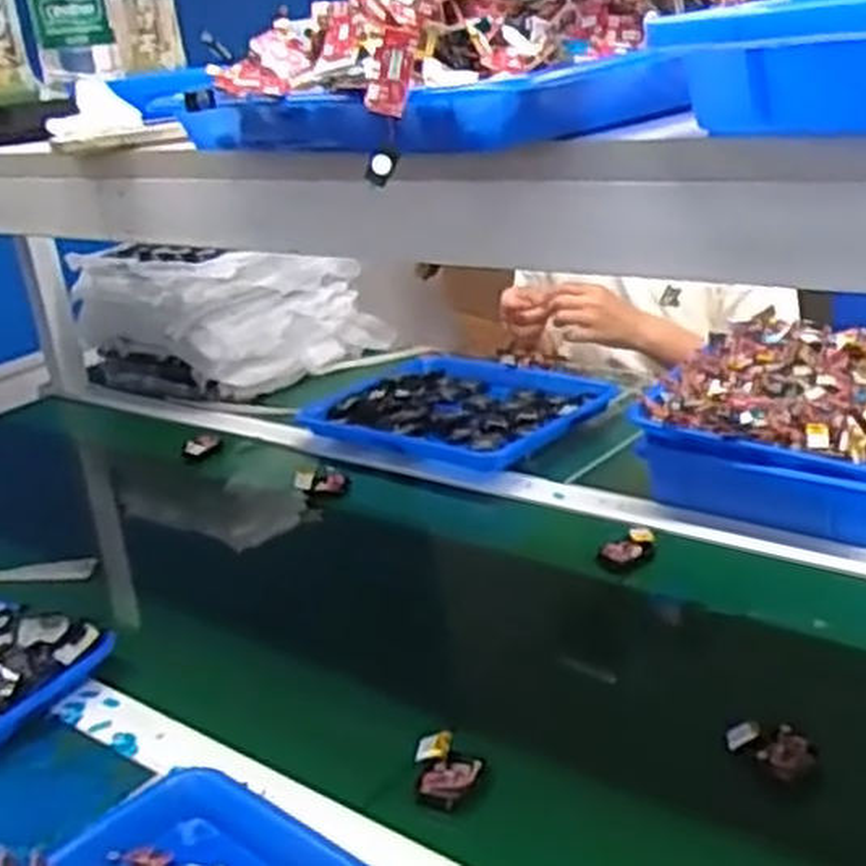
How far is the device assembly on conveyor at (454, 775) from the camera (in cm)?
69.2
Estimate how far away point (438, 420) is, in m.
1.266
